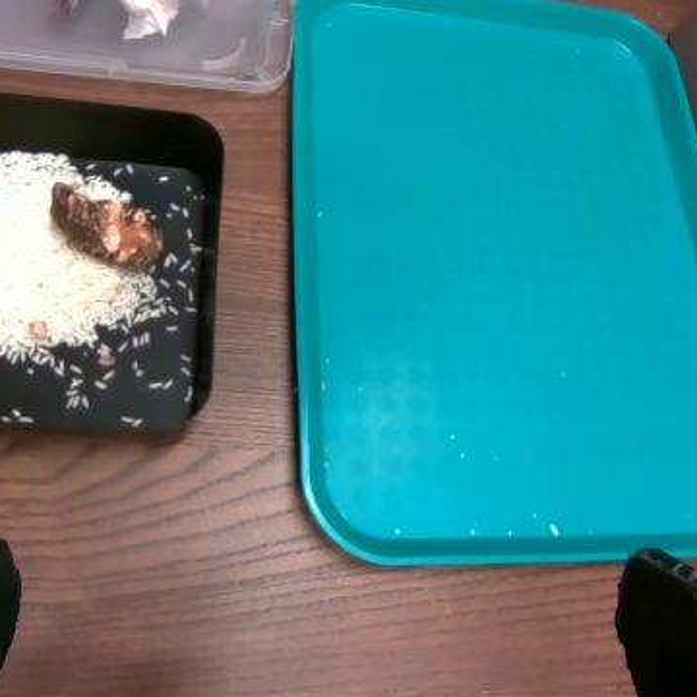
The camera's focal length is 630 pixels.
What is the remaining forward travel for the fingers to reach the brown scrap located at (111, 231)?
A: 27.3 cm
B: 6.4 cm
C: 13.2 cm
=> A
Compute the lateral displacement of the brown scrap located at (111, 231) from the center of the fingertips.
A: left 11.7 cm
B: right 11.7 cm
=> A
